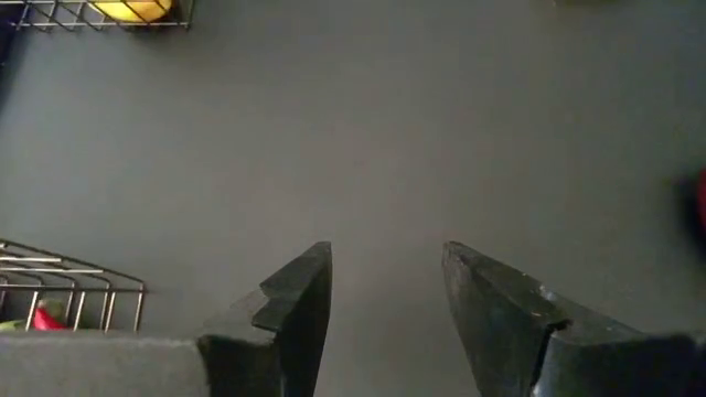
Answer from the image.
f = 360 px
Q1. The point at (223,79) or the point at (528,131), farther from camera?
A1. The point at (223,79)

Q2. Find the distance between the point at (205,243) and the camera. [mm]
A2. About 240 millimeters

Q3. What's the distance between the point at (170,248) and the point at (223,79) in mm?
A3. About 132 millimeters

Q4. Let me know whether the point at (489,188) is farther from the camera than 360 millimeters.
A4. No

